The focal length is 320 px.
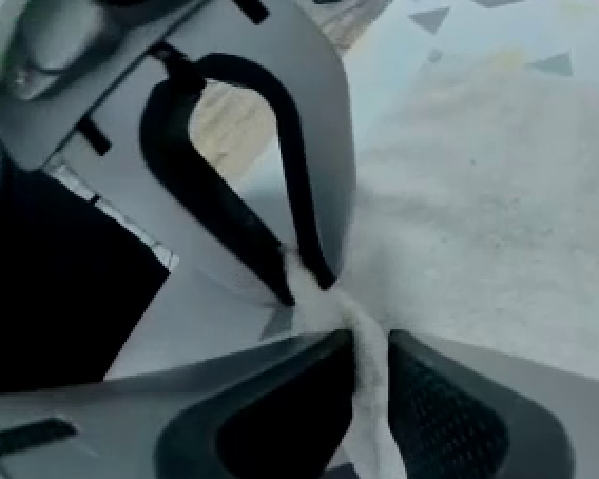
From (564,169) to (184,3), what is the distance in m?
0.202

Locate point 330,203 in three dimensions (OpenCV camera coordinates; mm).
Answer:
(12, -14, 124)

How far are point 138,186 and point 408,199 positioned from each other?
0.420 ft

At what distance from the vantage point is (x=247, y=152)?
1479mm

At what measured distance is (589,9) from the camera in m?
0.205

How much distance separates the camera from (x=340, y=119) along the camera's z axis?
11.2cm

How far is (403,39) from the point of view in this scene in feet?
0.845

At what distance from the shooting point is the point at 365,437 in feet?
0.334

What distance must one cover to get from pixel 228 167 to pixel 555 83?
4.614ft

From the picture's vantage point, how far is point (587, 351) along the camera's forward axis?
96 mm

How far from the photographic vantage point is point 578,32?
191 mm

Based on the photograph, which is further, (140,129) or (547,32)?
(547,32)

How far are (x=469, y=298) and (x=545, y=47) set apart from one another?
9.78 inches

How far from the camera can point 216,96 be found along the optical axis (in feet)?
6.209

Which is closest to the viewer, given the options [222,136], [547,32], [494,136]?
[494,136]

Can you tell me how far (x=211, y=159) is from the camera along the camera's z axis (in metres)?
1.535

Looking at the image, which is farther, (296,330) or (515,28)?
(515,28)

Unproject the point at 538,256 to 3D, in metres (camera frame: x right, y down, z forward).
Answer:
(0.109, 0.012, 0.122)

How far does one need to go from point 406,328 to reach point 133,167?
0.126 m

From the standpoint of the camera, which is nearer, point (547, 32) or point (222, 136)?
point (547, 32)

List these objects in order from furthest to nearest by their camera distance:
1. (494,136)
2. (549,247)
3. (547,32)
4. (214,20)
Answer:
1. (547,32)
2. (494,136)
3. (549,247)
4. (214,20)

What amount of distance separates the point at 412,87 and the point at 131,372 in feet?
0.831

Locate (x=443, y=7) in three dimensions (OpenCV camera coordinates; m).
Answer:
(0.156, -0.264, 0.277)
